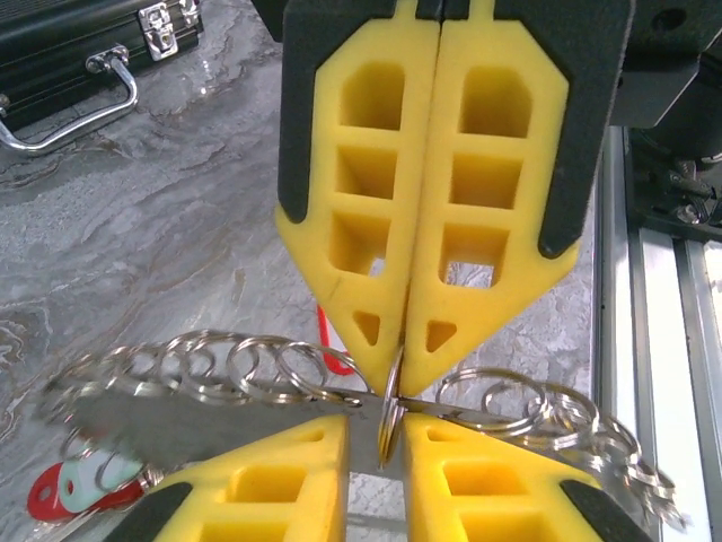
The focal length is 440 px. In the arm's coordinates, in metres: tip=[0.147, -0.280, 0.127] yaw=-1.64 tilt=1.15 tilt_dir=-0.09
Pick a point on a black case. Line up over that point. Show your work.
Black case: pixel (49, 36)
Where the gripper would land: (372, 438)
Offset right in the picture ≈ -0.225 m
Offset up in the picture ≈ 0.289 m
Picture right, in the arm's axes = (cos(yaw), sin(yaw)) = (cos(-1.64), sin(-1.64)) = (-0.069, -0.998)
Picture up, in the arm's axes = (-sin(yaw), cos(yaw)) = (0.998, -0.069)
Move = offset right × picture right + offset up × picture up = -0.225 × (-0.069, -0.998) + 0.289 × (0.998, -0.069) = (0.304, 0.205) m
New position = tip + move = (0.147, -0.280) + (0.304, 0.205) = (0.451, -0.075) m
Distance to move = √(0.304² + 0.205²) = 0.367 m
Lined up before the move (within 0.02 m)? 0.367 ≥ 0.02, so no
